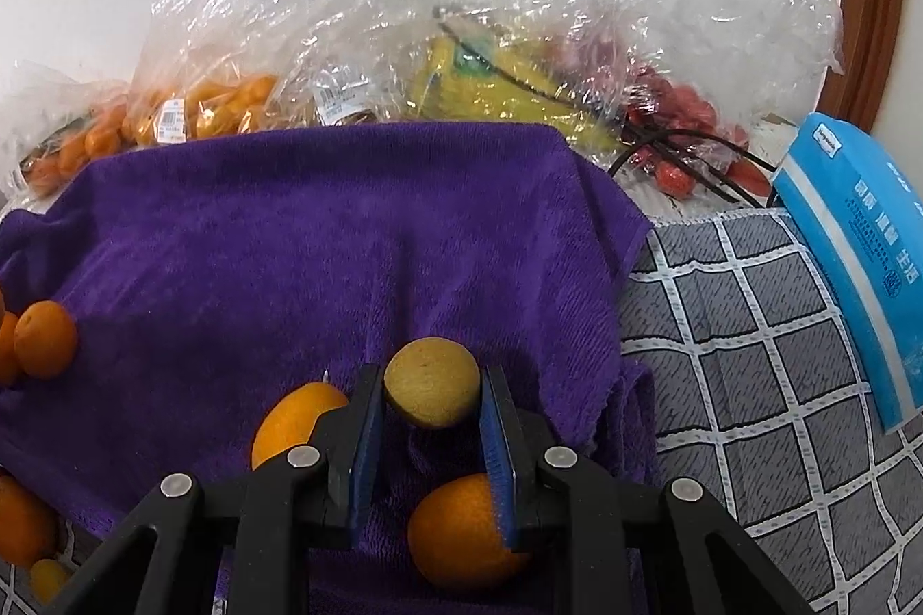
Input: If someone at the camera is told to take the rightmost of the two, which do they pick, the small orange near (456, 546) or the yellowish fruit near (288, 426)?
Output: the small orange
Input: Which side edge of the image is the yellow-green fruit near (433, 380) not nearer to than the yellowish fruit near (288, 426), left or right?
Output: left
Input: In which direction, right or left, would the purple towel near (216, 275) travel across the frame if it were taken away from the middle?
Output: left
